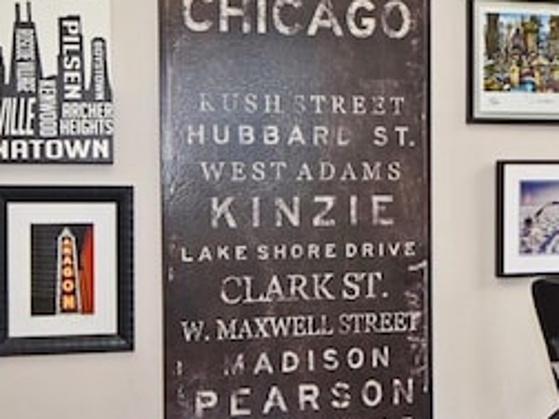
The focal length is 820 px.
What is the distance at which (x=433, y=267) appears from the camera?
7.80 feet

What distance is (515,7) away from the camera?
240 cm

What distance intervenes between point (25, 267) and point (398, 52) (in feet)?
3.85

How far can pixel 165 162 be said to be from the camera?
2.21 meters

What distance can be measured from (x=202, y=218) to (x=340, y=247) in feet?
1.30

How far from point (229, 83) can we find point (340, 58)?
1.06 feet

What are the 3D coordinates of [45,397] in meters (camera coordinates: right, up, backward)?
(-0.61, -0.49, -2.16)

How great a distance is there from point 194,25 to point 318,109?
0.41 m

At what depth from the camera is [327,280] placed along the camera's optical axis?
2.31 meters

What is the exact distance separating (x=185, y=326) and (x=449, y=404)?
809 mm

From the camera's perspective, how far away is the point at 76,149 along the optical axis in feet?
7.05

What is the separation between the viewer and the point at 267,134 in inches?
89.2

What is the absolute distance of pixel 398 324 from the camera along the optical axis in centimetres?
234

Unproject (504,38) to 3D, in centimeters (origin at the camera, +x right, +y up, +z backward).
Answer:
(66, 50, -239)

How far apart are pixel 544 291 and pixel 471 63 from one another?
0.76 m

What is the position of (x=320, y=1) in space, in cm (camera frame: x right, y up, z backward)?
(12, 58, -229)

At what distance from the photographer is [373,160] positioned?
7.64 ft

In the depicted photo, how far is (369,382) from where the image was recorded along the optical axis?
2326 millimetres
